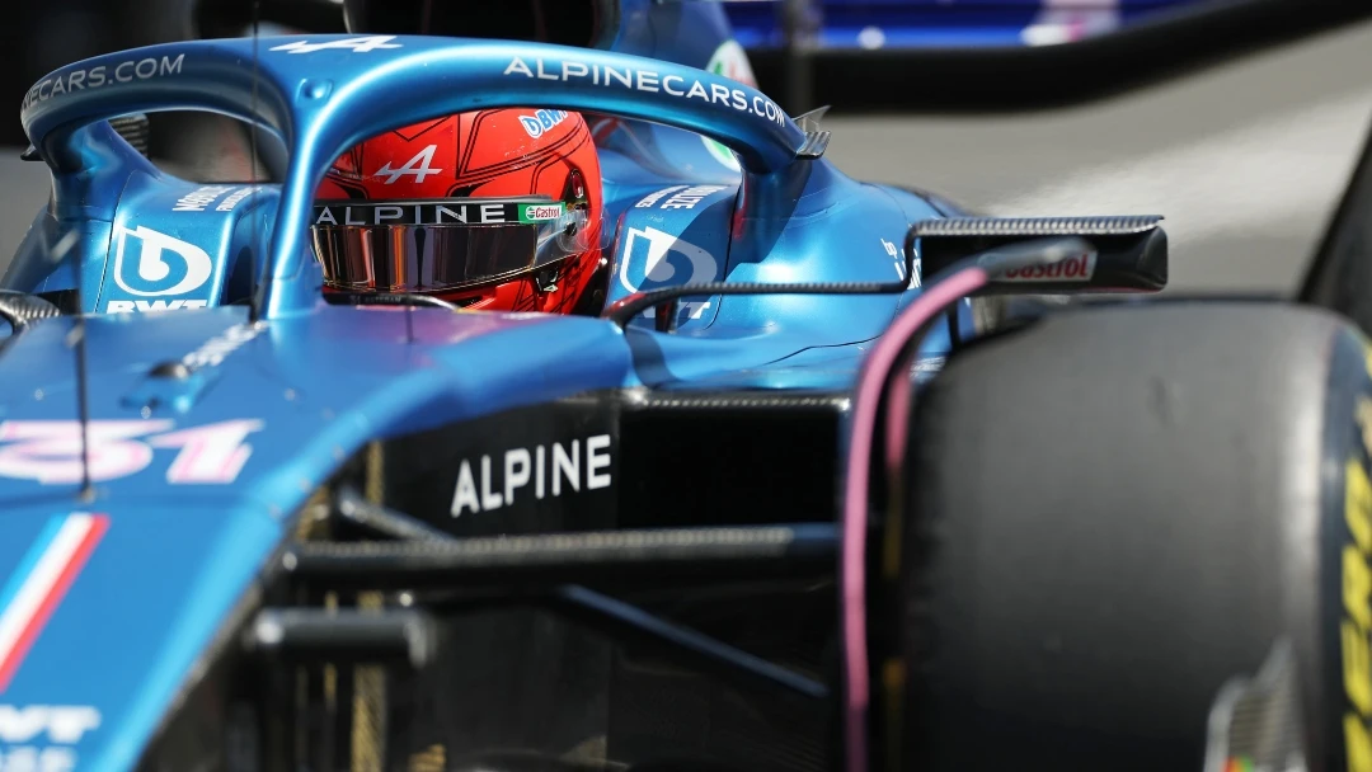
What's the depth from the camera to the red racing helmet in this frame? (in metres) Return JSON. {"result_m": 2.39}
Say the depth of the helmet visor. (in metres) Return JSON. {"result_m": 2.38}
